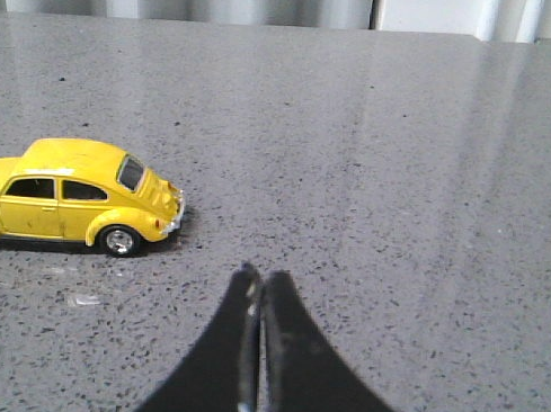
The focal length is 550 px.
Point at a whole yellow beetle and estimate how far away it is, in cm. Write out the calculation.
Position in the image: (60, 198)
Opposite edges: (55, 240), (60, 139)
Size in the image = sqrt((60 - 55)**2 + (240 - 139)**2) = 101 px
Physical size ~ 4.6 cm
Depth = focal length * physical size / size in the image = 550 * 4.6 / 101 = 25.0 cm
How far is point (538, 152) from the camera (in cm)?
37.3
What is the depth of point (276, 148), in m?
0.352
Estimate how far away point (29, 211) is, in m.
0.236
